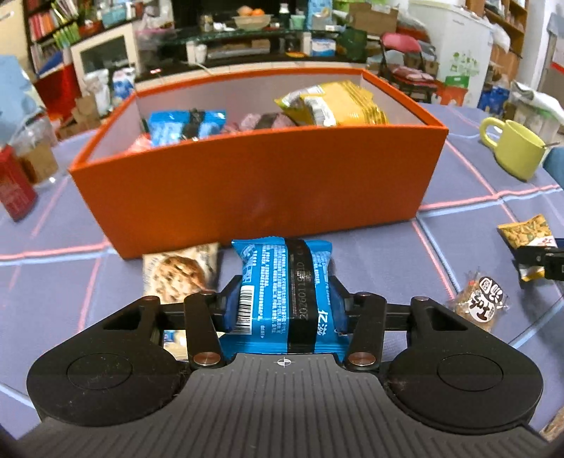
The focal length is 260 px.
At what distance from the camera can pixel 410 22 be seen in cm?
120.3

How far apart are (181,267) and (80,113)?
1.535 metres

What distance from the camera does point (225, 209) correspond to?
18.2 cm

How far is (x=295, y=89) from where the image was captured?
286 mm

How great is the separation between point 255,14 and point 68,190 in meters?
1.451

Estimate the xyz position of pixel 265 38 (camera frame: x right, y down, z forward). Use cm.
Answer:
(-12.6, -104.7, 125.1)

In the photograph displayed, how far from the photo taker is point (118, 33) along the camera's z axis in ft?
3.284

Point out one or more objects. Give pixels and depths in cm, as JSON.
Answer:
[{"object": "box", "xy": [253, 186], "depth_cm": 17.3}, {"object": "blue pack", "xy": [283, 282], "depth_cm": 13.2}]

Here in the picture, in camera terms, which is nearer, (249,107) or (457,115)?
(249,107)

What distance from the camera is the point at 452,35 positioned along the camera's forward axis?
1164mm

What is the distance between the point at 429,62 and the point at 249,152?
69.87 inches

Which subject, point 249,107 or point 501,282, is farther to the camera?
point 249,107

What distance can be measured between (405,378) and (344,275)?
0.149 meters

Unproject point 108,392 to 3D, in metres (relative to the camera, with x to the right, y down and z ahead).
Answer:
(-0.042, 0.041, 0.041)

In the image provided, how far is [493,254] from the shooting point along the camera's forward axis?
0.675ft

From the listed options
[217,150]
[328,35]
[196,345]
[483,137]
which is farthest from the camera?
[328,35]

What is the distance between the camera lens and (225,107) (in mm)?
286

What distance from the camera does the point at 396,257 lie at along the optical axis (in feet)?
0.689
